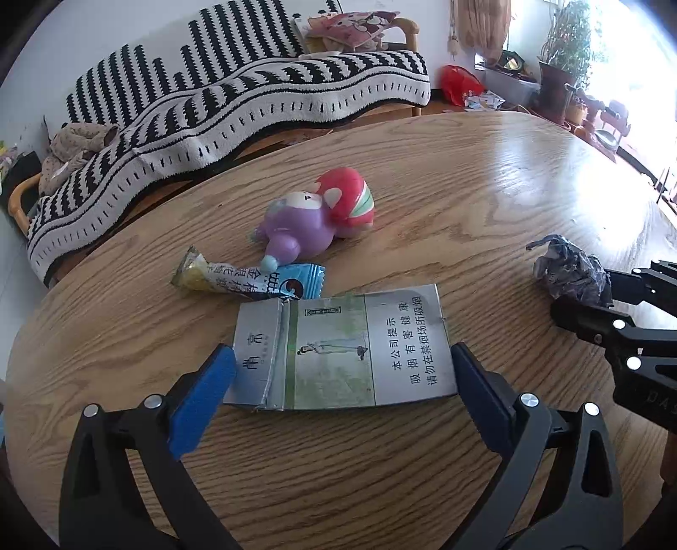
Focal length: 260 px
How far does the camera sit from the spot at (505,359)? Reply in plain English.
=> Looks like 11.0cm.
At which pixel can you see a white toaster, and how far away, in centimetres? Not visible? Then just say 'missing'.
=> missing
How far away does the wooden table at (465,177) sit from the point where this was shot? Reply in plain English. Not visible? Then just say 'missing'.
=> Estimated at 20.6cm.
